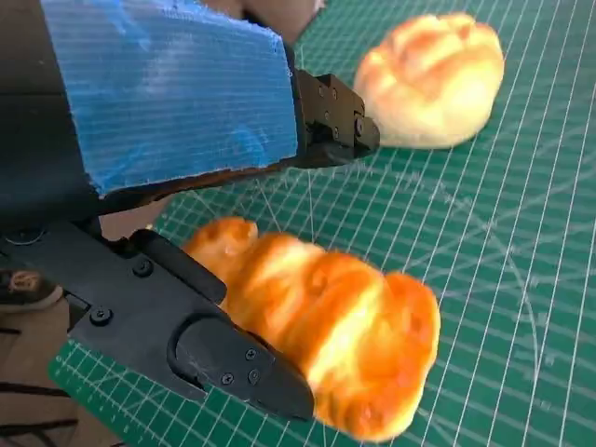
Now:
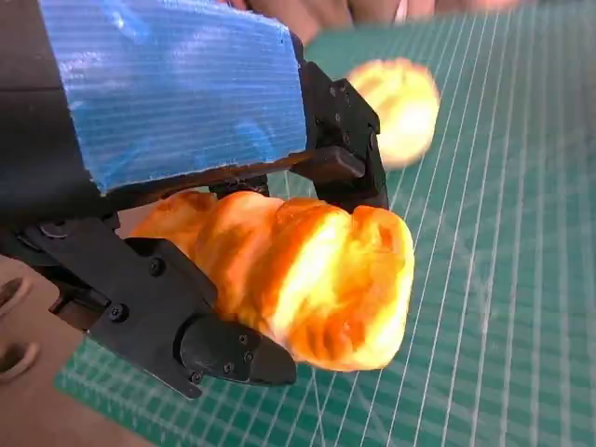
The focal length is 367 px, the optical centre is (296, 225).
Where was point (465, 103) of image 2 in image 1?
[535, 70]
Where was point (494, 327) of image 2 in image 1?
[547, 378]
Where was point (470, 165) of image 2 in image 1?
[535, 157]
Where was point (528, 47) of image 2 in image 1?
out of view
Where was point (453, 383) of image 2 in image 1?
[489, 444]
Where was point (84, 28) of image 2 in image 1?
moved
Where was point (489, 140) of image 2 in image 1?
[563, 123]
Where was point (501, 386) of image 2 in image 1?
out of view
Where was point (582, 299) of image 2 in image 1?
out of view
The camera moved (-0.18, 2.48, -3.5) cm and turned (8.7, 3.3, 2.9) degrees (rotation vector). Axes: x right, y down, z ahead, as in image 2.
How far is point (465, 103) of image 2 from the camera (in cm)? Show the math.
Same point in image 1: (535, 70)
Lens distortion: small
Without the rotation = (535, 70) rotated by (-8.7, -3.3, -2.9) degrees = (489, 126)
Disparity in x = 489 - 465 = 24 px
Pixels from centre = 489 - 296 = 193 px
Depth = (focal length * move right - pixels from centre * move ahead) / disparity = (367 * (-0.18) - 193 * (-3.5)) / 24 = (-66.06 - (-675.5)) / 24 = 609.44 / 24 = 25.4 cm
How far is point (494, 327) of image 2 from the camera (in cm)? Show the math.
Same point in image 1: (547, 378)
Lens distortion: small
Without the rotation = (547, 378) rotated by (-8.7, -3.3, -2.9) degrees = (543, 427)
Disparity in y = 427 - 327 = 100 px
Pixels from centre = 427 - 225 = 202 px
Depth = (focal length * move down - pixels from centre * move ahead) / disparity = (367 * 2.48 - 202 * (-3.5)) / 100 = (910.16 - (-707)) / 100 = 1617.16 / 100 = 16.2 cm
